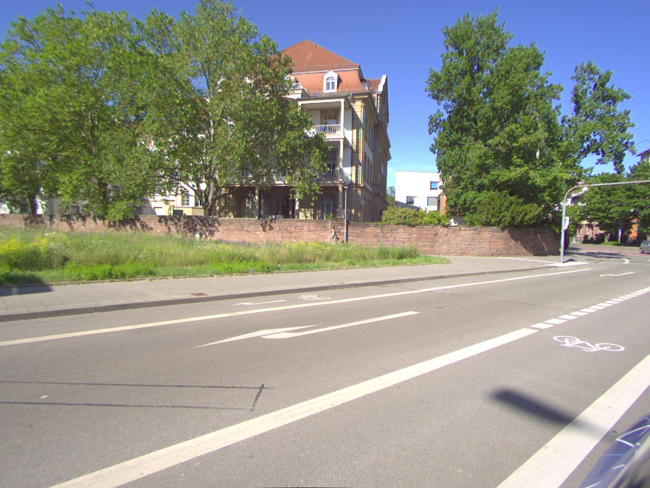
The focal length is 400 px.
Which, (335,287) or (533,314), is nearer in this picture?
(533,314)

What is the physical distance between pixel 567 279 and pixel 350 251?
9.04 meters

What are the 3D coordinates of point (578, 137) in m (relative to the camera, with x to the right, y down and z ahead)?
(20.95, -8.46, 34.35)

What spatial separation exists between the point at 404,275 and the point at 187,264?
7957 millimetres

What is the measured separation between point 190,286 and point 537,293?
966 centimetres

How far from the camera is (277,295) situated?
1047cm

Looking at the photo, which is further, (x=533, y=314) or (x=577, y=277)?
(x=577, y=277)

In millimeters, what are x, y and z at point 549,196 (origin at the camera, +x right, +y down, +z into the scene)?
(17299, -3516, 32019)

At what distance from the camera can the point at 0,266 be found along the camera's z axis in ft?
33.4

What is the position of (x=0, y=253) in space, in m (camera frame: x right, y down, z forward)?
(-8.55, 0.24, 10.23)

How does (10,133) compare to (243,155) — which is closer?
(243,155)

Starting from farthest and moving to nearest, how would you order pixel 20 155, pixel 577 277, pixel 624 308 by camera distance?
pixel 20 155 > pixel 577 277 > pixel 624 308

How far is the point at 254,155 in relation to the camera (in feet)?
116

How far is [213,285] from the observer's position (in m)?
10.8

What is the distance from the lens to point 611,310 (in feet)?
30.5

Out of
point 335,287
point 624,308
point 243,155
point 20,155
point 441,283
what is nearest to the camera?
point 624,308

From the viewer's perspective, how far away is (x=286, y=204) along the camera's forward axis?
44.5m

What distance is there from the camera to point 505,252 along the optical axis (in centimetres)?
3314

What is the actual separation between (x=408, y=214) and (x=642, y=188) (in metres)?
67.3

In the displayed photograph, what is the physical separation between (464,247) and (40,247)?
2764cm

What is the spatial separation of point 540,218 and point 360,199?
654 inches

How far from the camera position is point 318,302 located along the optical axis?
958cm

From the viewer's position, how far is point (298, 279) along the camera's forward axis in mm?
12724
